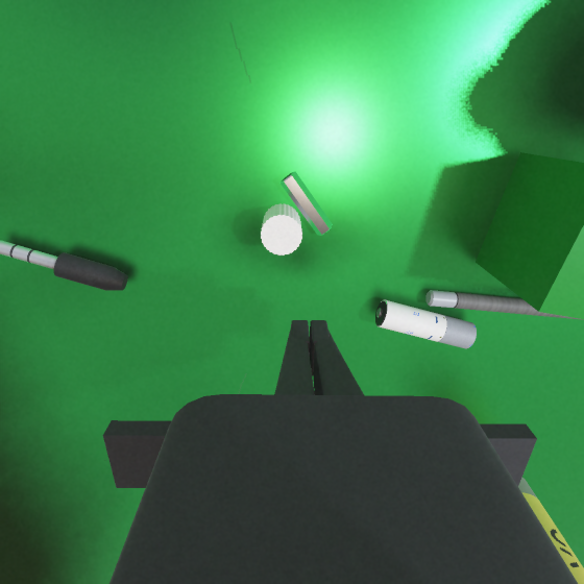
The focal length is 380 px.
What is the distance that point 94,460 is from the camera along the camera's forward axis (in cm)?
24.5

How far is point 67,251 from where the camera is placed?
186mm

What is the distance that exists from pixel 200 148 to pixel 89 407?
6.52 inches

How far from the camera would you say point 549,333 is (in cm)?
21.0

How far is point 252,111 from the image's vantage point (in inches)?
6.33

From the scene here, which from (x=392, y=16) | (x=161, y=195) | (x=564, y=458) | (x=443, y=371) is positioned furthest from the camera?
(x=564, y=458)

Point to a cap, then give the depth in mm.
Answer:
(282, 229), 161 mm

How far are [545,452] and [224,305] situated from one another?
22.9cm

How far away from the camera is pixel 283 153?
0.17 m

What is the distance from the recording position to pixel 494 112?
163mm

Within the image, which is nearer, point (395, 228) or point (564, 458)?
point (395, 228)

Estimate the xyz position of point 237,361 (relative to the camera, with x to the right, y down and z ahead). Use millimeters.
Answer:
(-31, 39, 215)

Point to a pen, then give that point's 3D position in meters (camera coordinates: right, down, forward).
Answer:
[484, 303], at (0.097, 0.006, 0.193)

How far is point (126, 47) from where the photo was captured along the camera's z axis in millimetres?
150

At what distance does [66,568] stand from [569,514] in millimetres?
380

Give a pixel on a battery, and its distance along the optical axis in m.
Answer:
(424, 324), 0.191 m

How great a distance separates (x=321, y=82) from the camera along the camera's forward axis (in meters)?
0.16

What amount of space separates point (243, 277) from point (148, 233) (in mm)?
50

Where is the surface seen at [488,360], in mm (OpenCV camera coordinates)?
(112, 39, 217)

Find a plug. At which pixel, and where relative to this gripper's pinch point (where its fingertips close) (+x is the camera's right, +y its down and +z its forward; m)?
[70,267], offset (-0.110, -0.030, 0.022)

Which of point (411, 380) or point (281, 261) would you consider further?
point (411, 380)
